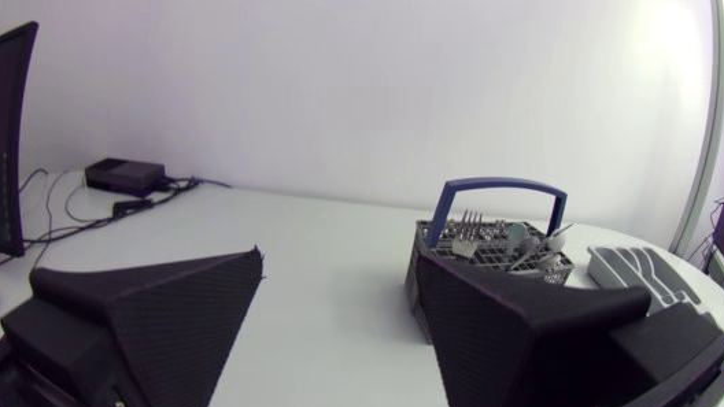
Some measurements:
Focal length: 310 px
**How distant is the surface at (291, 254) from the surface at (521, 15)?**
about 77.9 centimetres

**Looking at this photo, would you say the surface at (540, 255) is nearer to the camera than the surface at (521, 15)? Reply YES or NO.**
YES

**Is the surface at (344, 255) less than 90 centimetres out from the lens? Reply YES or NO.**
YES

